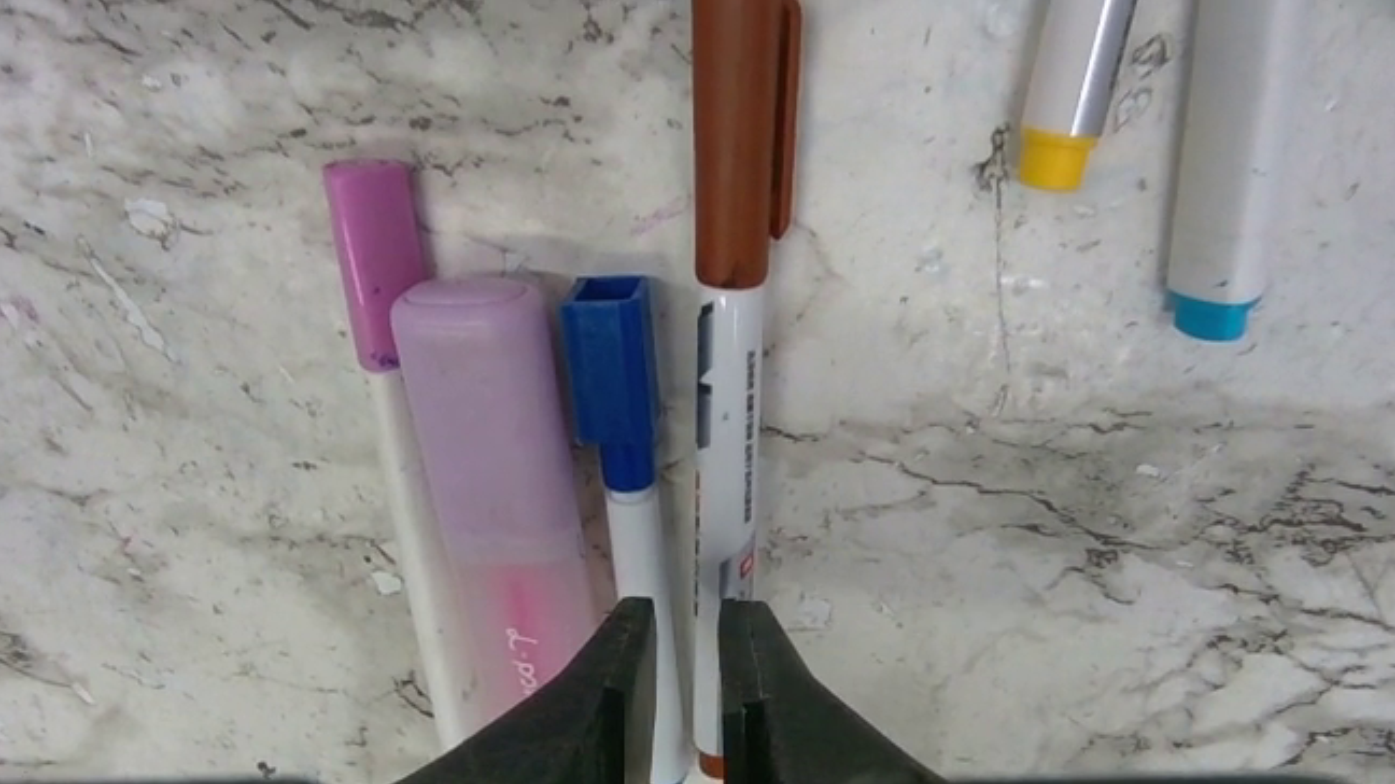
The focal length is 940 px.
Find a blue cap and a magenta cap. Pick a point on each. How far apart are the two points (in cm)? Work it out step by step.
Blue cap: at (610, 354), depth ≈ 13.9 cm
Magenta cap: at (382, 257), depth ≈ 13.9 cm
Difference across the image ≈ 3.7 cm
Depth difference = 13.9 - 13.9 = 0.0 cm
Total distance = √(difference across the image² + depth difference²) = √(3.7² + 0.0²) = 3.7 cm
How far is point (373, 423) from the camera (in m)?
0.164
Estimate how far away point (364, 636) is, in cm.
18.8
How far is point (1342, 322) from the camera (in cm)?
14.1
